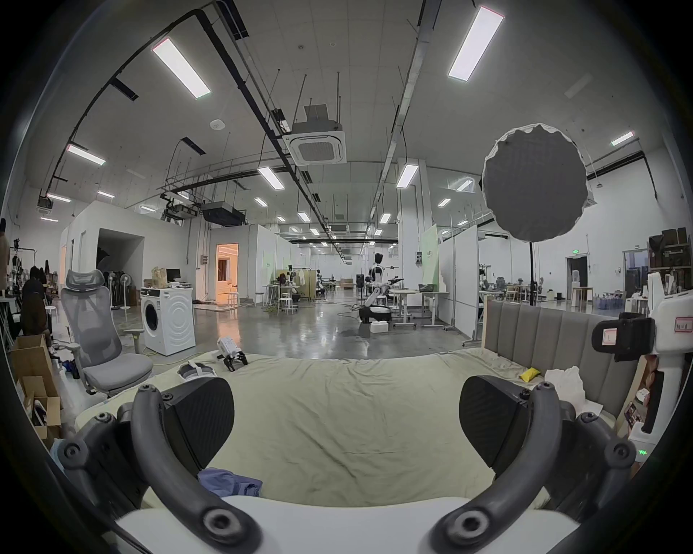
At which pixel can you see a bed, and how far away, in feet? Answer unknown if you can't see it.
=> <337, 411>, 2 feet
Estimate the camera's range to the point at <354, 166>. No need to be exact.
=> Estimated at 22 feet.
Please compare the point at <328, 381> and the point at <387, 310> and say which is nearer to the camera.
=> The point at <328, 381> is in front.
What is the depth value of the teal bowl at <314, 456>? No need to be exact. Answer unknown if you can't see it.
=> unknown
